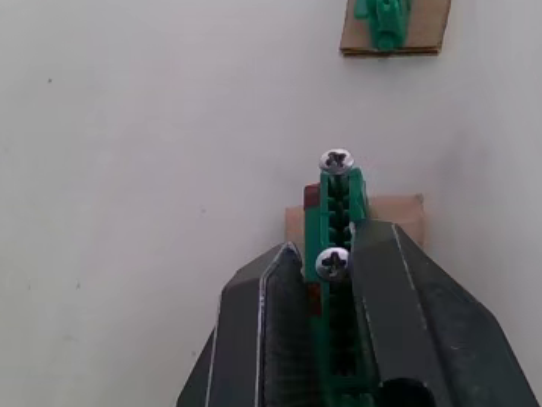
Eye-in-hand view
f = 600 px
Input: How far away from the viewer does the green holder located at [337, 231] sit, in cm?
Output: 10.8
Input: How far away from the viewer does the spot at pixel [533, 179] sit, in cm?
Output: 11.8
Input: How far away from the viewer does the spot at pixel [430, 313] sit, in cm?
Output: 6.9
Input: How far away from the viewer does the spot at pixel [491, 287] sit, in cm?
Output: 10.6
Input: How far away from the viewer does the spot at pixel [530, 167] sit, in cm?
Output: 12.0
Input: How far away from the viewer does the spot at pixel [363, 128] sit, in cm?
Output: 13.4
